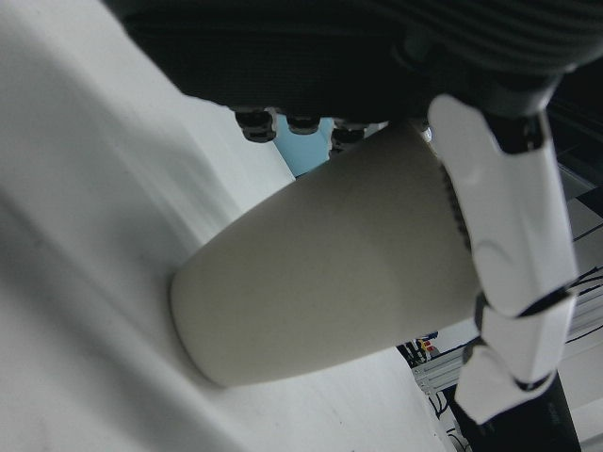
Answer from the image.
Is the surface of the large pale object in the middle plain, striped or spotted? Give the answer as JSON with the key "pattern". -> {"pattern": "plain"}
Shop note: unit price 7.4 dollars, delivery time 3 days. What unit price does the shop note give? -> The unit price is 7.4 dollars.
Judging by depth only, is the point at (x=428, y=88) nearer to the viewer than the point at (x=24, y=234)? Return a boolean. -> True
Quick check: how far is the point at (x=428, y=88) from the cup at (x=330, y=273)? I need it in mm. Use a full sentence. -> From the point at (x=428, y=88) to the cup at (x=330, y=273) it is 61 millimeters.
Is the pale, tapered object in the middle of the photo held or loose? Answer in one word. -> Held
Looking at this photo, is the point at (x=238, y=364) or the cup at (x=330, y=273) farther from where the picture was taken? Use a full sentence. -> Between the point at (x=238, y=364) and the cup at (x=330, y=273), the greater distance from the camera belongs to the point at (x=238, y=364).
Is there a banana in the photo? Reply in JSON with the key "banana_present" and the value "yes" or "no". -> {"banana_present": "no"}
